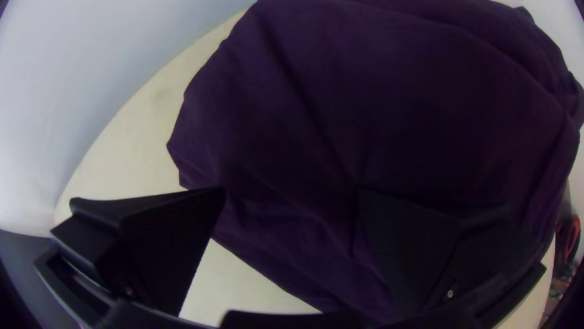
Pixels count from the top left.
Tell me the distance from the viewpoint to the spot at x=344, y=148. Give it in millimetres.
approximately 100 mm
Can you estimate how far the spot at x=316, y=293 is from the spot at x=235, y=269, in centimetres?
approximately 5 cm
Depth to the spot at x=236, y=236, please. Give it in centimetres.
approximately 10 cm
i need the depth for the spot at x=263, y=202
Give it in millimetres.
approximately 100 mm
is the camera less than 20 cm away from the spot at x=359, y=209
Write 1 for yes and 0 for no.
1
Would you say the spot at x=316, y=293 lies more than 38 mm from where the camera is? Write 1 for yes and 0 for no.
1
